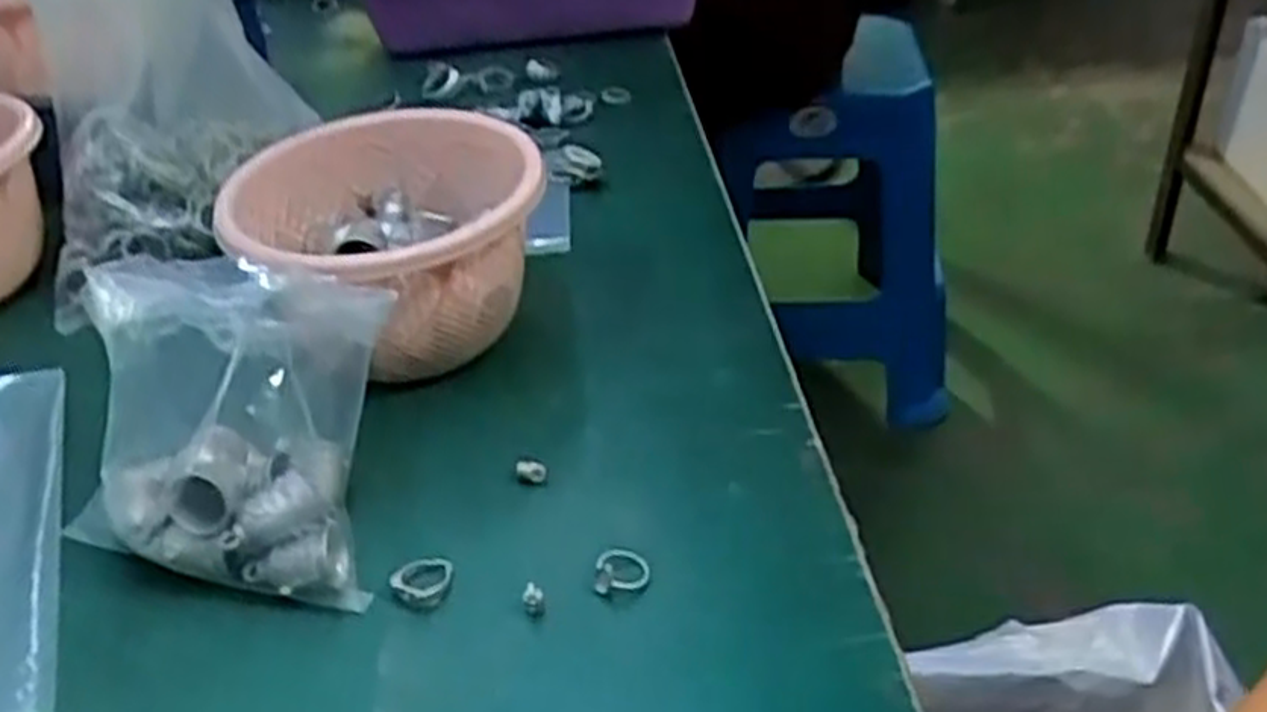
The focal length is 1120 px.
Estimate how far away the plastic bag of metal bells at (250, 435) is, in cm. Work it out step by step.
Edge pixels: (230, 258), (230, 587)
Physical size ≈ 13.0 cm
Apparent size = 587 - 258 = 329 px
Depth = focal length * physical size / apparent size = 1120 * 13.0 / 329 = 44.3 cm
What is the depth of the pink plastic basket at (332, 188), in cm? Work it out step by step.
Edge pixels: (215, 202), (539, 202)
Physical size ≈ 15.9 cm
Apparent size = 539 - 215 = 324 px
Depth = focal length * physical size / apparent size = 1120 * 15.9 / 324 = 55.0 cm
